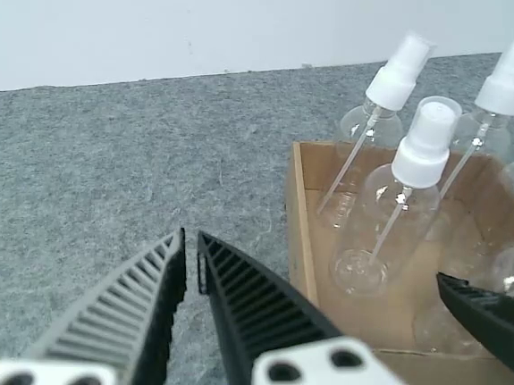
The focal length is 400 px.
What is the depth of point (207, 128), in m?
0.46
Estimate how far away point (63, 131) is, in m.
0.45
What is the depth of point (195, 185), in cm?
39.8
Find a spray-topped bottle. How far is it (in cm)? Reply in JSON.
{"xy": [394, 87], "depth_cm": 27.3}
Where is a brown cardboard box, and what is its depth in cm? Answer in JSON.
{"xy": [380, 322], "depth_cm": 30.1}
